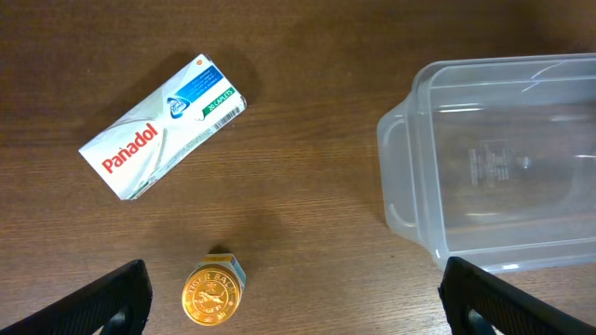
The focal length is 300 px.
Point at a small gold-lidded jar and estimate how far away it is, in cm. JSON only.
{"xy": [214, 288], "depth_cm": 20.4}
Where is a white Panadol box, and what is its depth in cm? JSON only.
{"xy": [140, 148], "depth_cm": 22.6}
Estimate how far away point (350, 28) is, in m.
0.29
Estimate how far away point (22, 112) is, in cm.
24.6
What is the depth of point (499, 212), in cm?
29.1
